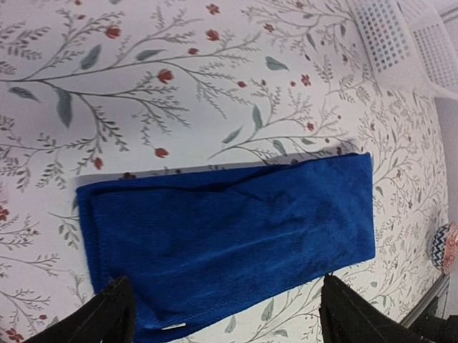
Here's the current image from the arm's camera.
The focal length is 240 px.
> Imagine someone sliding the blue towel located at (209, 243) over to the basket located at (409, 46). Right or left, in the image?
right
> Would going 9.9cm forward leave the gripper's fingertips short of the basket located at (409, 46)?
yes
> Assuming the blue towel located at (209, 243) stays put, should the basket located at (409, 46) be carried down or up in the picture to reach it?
down
